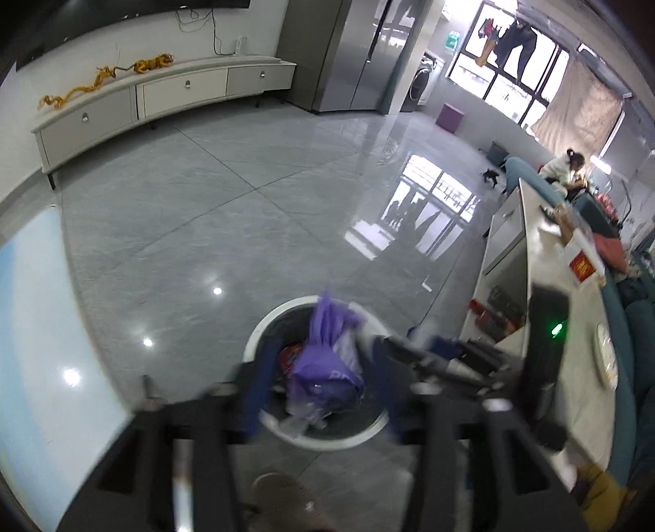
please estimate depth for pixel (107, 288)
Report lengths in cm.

55.6

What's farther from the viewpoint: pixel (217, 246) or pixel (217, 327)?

pixel (217, 246)

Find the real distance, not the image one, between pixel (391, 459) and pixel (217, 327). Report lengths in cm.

56.9

